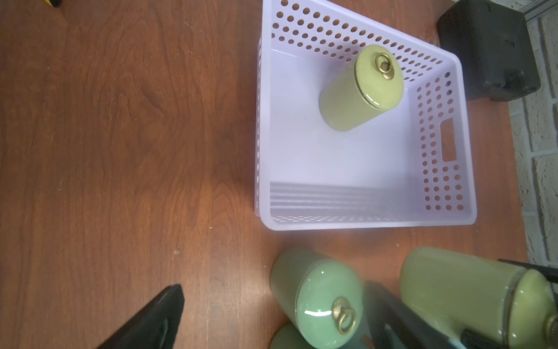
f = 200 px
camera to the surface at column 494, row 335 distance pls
14.7 cm from the camera.
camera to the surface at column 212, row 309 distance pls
23.5 cm from the camera.
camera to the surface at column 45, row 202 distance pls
19.4 cm from the camera.
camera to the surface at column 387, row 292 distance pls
8.2 cm from the camera.
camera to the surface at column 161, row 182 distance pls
23.1 cm from the camera.
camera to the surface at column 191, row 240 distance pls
23.5 cm from the camera.
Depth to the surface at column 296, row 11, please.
It's 24.9 cm away.
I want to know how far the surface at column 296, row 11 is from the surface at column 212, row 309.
Best guess: 36.2 cm.
